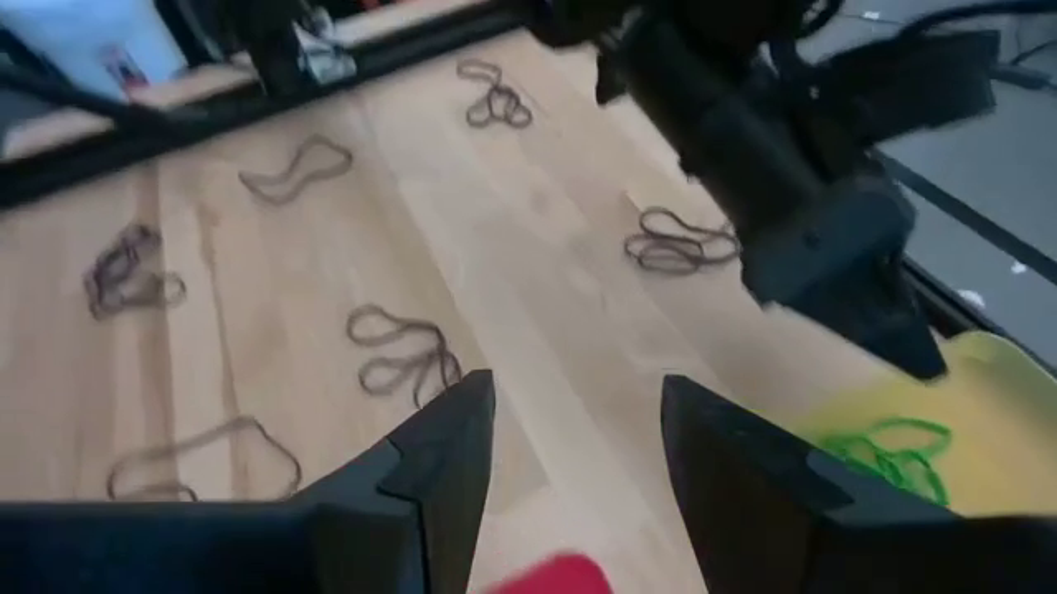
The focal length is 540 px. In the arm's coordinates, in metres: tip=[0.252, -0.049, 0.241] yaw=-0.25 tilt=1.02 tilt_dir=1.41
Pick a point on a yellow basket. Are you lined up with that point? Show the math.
Yellow basket: at (993, 403)
Spot straight below the gripper: below the image
Error right in the image ≈ 0.242 m
Error up in the image ≈ 0.097 m
Image right, in the arm's axes = (cos(yaw), sin(yaw)) = (cos(-0.25), sin(-0.25)) = (0.969, -0.247)
Image up, in the arm's axes = (-sin(yaw), cos(yaw)) = (0.247, 0.969)
Move = error right * image right + error up * image up = 0.242 * (0.969, -0.247) + 0.097 * (0.247, 0.969) = (0.258, 0.034) m
Target = tip + move = (0.252, -0.049) + (0.258, 0.034) = (0.510, -0.015) m
Distance to move = sqrt(0.258^2 + 0.034^2) = 0.260 m
Lined up (within 0.02 m)? 0.260 >= 0.02, so no
